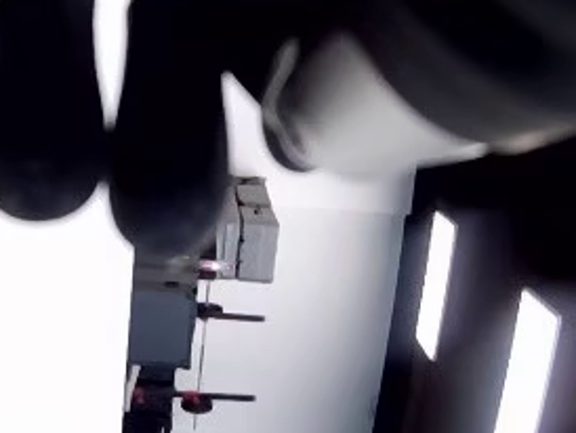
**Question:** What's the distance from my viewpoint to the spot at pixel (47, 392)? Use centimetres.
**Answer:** 27.5 cm

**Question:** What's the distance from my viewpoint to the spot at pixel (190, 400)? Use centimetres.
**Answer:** 282.3 cm

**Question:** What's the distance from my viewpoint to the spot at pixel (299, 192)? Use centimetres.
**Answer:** 272.8 cm

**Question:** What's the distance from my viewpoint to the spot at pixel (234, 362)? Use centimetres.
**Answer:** 288.6 cm

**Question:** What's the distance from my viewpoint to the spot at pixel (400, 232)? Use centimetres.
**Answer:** 280.2 cm

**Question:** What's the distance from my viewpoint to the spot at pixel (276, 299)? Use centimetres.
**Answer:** 282.9 cm

